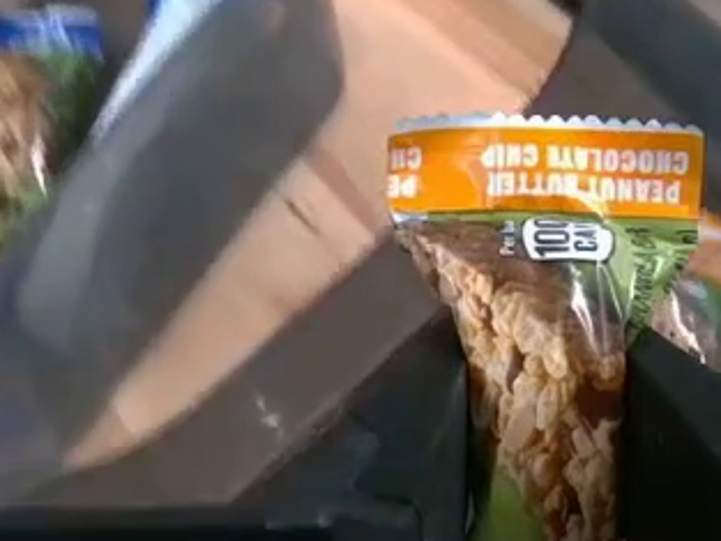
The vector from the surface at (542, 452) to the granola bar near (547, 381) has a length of 0.8 cm.
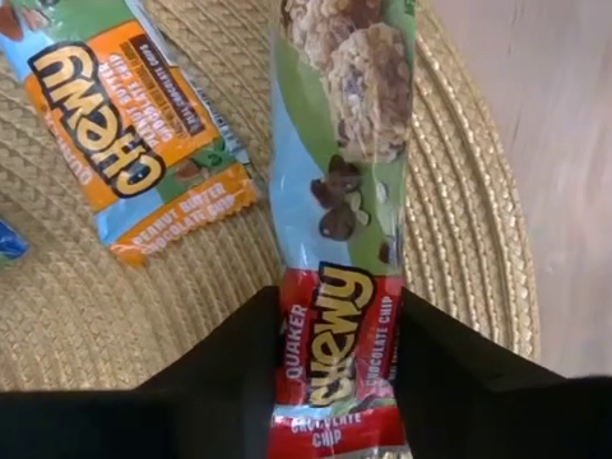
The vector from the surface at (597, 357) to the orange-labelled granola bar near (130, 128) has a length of 14.0 cm.
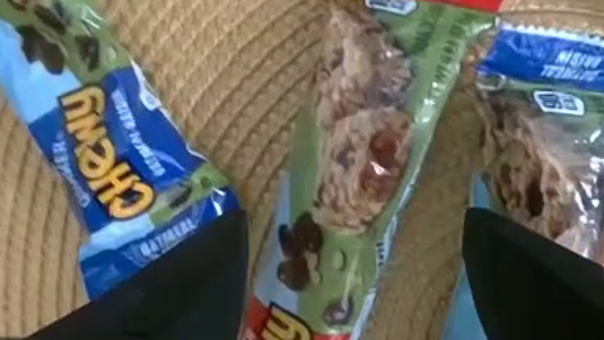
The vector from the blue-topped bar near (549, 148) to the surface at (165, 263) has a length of 8.1 cm.
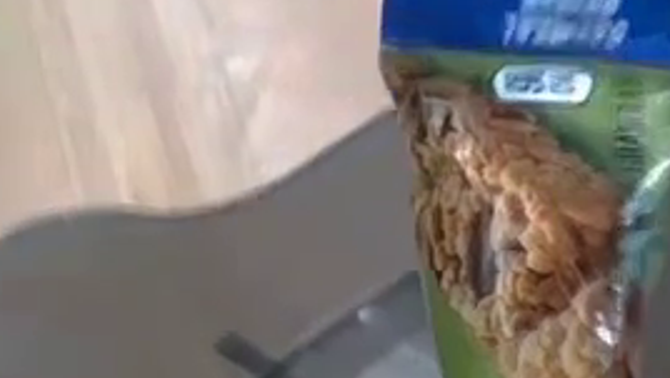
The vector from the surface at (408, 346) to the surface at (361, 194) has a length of 4.0 cm.
